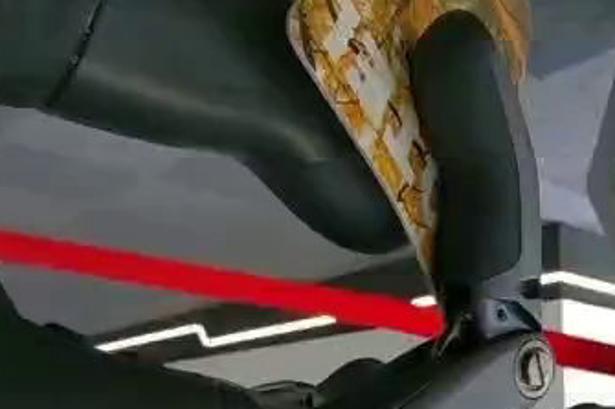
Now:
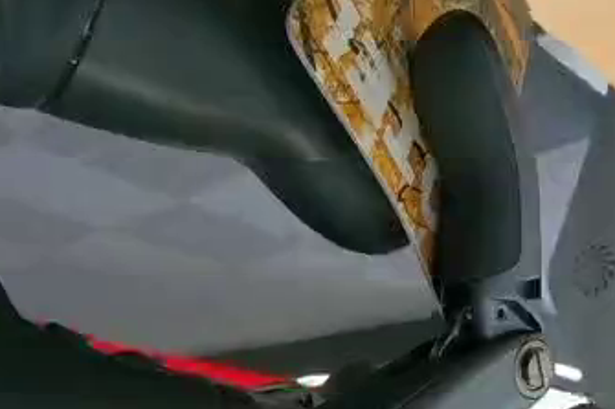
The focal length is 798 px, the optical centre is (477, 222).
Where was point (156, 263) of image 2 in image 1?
[199, 205]
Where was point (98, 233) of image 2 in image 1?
[140, 179]
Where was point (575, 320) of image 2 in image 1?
out of view
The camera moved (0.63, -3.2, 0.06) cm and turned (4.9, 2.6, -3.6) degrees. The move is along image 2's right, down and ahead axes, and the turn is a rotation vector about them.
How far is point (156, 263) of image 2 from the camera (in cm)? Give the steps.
Same point in image 1: (199, 205)
Lens distortion: small
With the camera's turn undone = (199, 205) rotated by (-4.9, -2.6, 3.6) degrees = (157, 255)
Disparity in y = 255 - 263 = -8 px, too small to triangulate
Estimated depth ~ 308.9 cm
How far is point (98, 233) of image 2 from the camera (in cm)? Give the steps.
Same point in image 1: (140, 179)
Lens distortion: small
With the camera's turn undone = (140, 179) rotated by (-4.9, -2.6, 3.6) degrees = (99, 224)
Disparity in y = 224 - 233 = -9 px, too small to triangulate
Estimated depth ~ 282.8 cm
